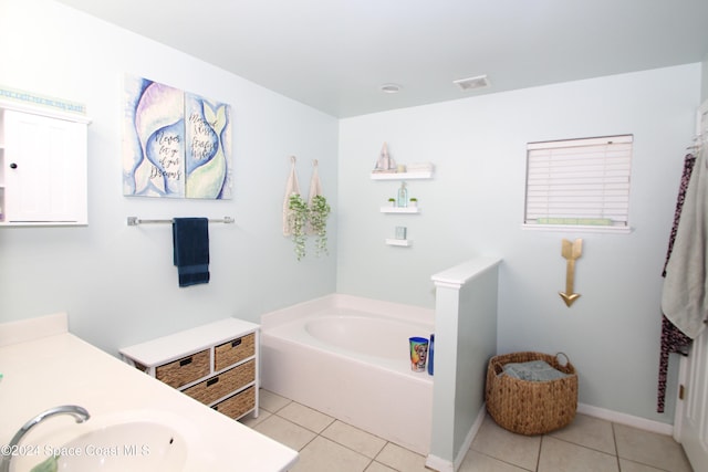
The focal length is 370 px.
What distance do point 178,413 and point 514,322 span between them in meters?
2.45

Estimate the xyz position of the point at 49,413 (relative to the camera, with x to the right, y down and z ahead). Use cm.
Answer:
(-67, 39, 81)

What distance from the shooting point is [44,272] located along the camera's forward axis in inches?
67.7

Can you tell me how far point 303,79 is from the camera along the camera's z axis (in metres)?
2.58

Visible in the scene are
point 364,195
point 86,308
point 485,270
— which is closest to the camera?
point 86,308

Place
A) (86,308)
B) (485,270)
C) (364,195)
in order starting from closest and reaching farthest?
(86,308) < (485,270) < (364,195)

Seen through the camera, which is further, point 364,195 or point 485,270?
point 364,195

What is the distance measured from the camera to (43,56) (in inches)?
66.2

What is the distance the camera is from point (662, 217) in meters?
2.33

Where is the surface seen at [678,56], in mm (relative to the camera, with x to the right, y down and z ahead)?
(1875, -1035, 2135)

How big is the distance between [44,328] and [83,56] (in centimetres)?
132

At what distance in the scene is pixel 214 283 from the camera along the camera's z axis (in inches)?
98.7

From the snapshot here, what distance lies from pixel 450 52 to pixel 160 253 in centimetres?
207

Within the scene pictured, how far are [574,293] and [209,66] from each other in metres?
2.90

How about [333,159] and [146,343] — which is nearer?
[146,343]

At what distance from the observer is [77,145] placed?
5.32 feet

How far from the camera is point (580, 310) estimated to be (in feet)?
8.49

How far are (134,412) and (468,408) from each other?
185cm

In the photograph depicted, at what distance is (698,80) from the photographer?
221 centimetres

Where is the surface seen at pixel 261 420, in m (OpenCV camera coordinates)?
(-0.62, 1.23, 2.47)

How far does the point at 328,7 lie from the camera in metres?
1.71

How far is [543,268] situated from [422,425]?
1.42 meters
